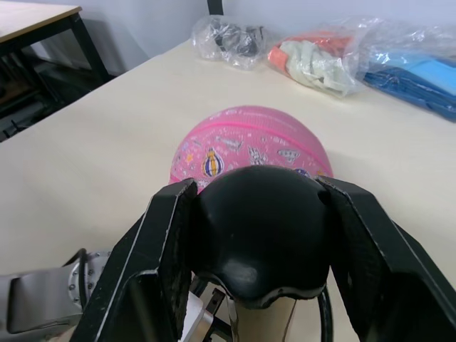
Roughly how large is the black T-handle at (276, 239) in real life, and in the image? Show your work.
Actual span: about 3.9 cm
Edges: (192, 227), (331, 247)
Span in the image = sqrt((331 - 192)^2 + (247 - 227)^2) = 140 px
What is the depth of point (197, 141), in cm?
27.6
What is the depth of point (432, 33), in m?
0.54
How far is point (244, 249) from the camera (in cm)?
6.9
